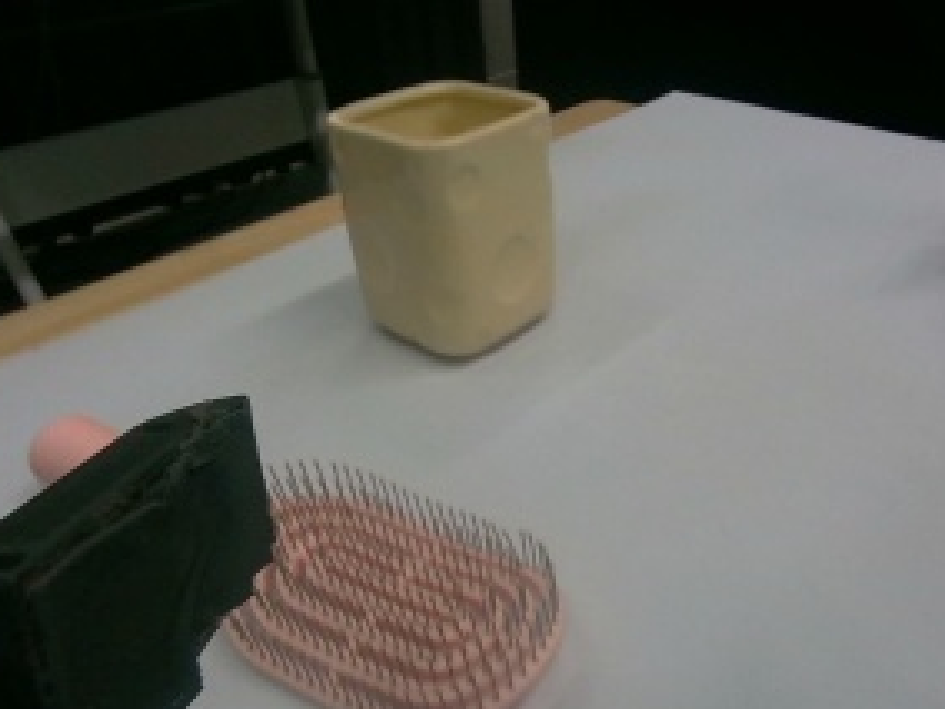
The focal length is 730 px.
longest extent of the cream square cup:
0.140 m
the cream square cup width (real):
0.097 m
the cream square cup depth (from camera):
0.291 m
